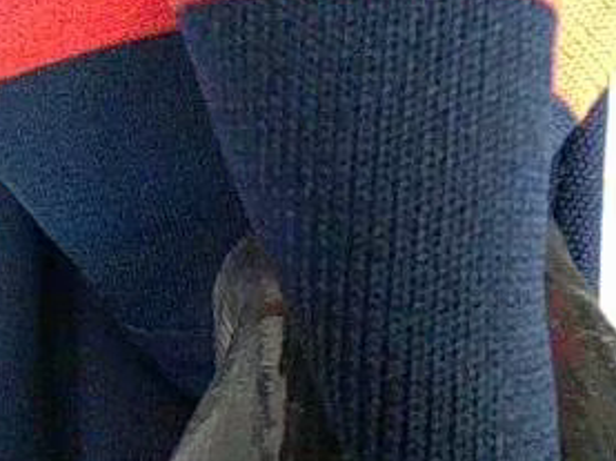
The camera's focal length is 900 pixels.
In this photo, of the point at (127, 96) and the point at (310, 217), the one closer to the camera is the point at (310, 217).
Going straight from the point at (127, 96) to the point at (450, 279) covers 6 centimeters.
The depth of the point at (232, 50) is 6 centimeters.
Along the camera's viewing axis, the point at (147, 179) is 11 centimeters out.
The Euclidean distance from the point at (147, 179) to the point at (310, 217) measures 5 centimeters.
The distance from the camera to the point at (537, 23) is 6 centimeters.
